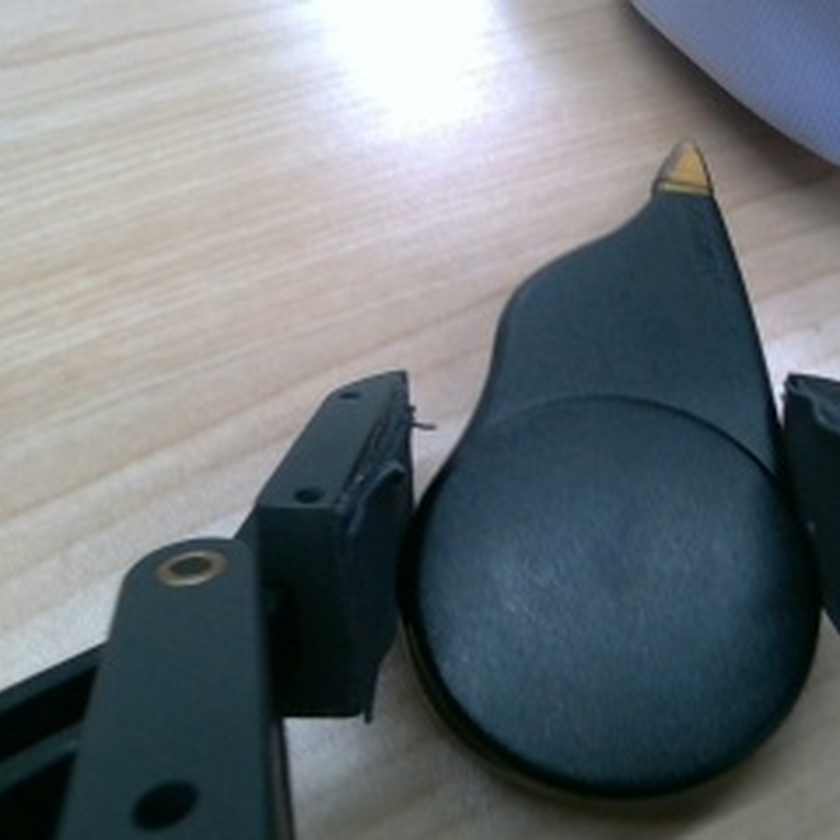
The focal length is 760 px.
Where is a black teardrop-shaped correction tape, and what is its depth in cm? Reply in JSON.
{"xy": [610, 603], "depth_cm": 8.1}
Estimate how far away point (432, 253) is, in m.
0.13
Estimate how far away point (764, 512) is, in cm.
8.6
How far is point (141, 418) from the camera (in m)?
0.12
